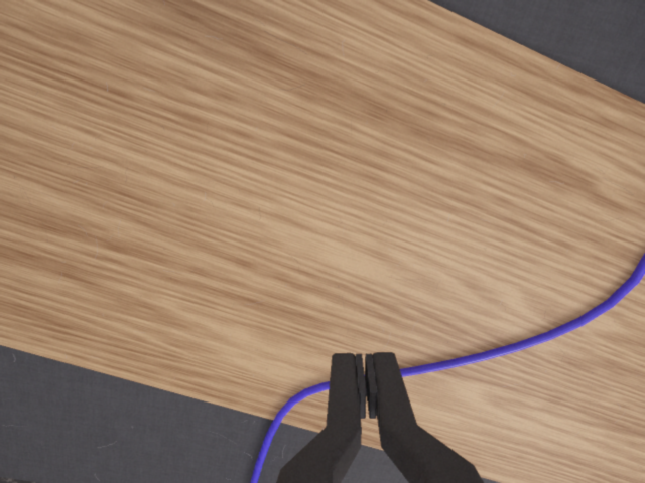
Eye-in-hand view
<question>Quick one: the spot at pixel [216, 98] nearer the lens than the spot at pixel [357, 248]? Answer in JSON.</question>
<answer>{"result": true}</answer>
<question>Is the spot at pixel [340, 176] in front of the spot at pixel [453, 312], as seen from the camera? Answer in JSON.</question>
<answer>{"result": true}</answer>
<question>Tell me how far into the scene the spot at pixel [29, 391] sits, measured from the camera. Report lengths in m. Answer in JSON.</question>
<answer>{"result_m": 0.264}</answer>
